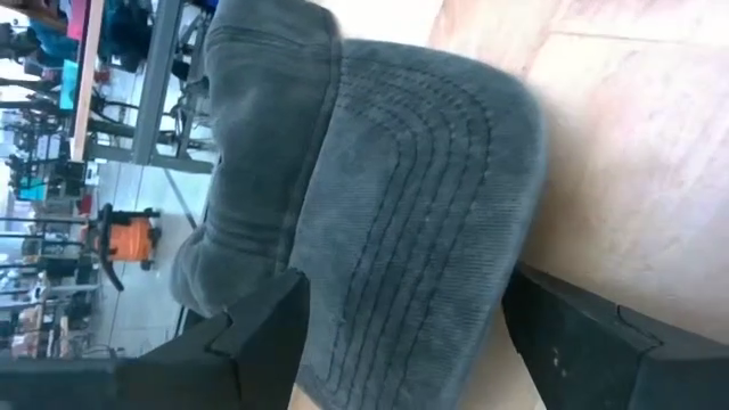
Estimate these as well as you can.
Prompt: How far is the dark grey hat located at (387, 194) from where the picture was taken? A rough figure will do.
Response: 11 centimeters

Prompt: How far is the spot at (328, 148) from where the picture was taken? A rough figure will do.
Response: 13 centimeters

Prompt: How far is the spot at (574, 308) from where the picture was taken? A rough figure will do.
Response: 7 centimeters

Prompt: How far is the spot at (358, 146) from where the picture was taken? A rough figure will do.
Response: 12 centimeters

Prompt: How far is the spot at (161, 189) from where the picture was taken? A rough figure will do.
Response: 348 centimeters

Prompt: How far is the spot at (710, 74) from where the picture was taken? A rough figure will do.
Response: 8 centimeters

